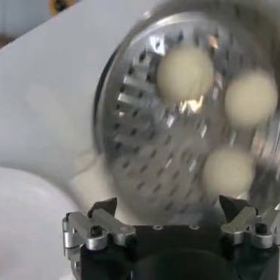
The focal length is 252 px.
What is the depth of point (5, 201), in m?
0.421
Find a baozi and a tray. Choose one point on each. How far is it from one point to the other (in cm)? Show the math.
Baozi: pixel (184, 73), depth ≈ 31.1 cm
Tray: pixel (142, 144), depth ≈ 33.6 cm
Offset in the image plane ≈ 10.3 cm
Depth offset = 33.6 - 31.1 = 2.5 cm
Distance = sqrt(offset in the image plane^2 + depth offset^2) = sqrt(10.3^2 + 2.5^2) = 10.6 cm
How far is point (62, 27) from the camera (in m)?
0.419
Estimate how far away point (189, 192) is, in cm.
36.8
